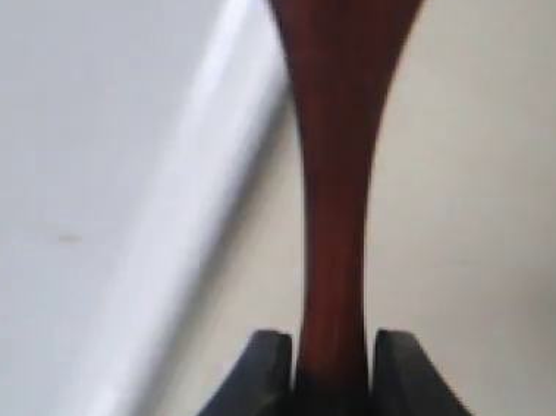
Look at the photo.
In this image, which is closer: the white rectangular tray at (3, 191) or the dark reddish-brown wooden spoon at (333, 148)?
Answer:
The dark reddish-brown wooden spoon.
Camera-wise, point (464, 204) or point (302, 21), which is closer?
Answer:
Point (302, 21).
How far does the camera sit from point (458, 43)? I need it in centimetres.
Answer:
Approximately 19.4 cm.
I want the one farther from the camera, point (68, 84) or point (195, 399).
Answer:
Point (195, 399).
